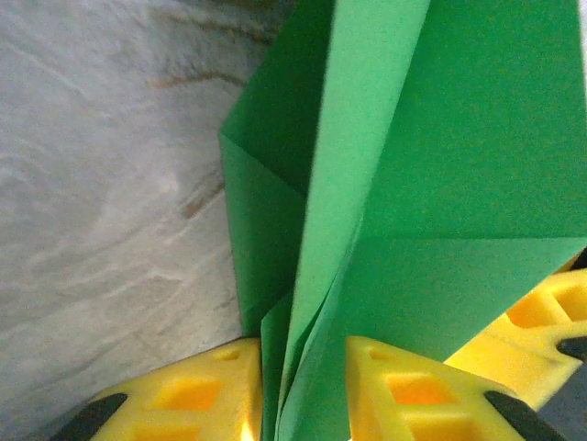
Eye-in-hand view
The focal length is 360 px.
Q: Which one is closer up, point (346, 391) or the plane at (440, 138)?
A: plane at (440, 138)
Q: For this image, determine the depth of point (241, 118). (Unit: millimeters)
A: 65
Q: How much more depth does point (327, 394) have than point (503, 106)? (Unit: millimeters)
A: 33
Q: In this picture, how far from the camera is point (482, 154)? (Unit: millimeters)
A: 65
